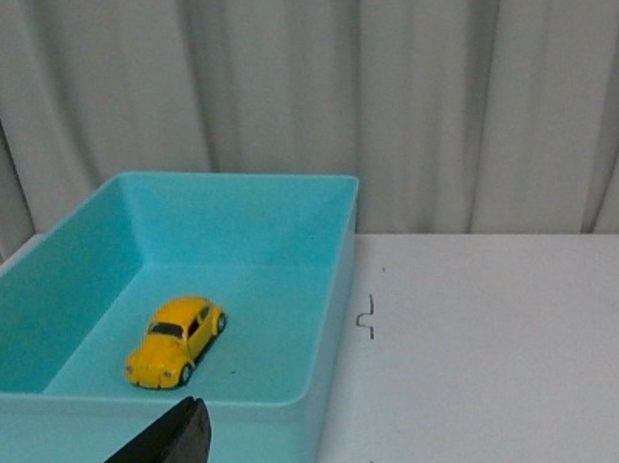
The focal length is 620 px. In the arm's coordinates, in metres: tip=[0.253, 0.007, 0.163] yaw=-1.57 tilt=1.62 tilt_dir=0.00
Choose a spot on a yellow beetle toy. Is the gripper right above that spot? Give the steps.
Yellow beetle toy: pixel (178, 338)
Spot straight below the gripper: below the image
Offset right in the image ≈ -0.164 m
Offset up in the image ≈ 0.310 m
Image right, in the arm's axes = (cos(yaw), sin(yaw)) = (cos(-1.57), sin(-1.57)) = (0.001, -1.000)
Image up, in the arm's axes = (-sin(yaw), cos(yaw)) = (1.000, 0.001)
Move = offset right × image right + offset up × image up = -0.164 × (0.001, -1.000) + 0.310 × (1.000, 0.001) = (0.310, 0.164) m
Target = tip + move = (0.253, 0.007) + (0.310, 0.164) = (0.563, 0.171) m
Distance to move = √(0.310² + 0.164²) = 0.351 m
Lined up (within 0.02 m)? 0.351 ≥ 0.02, so no
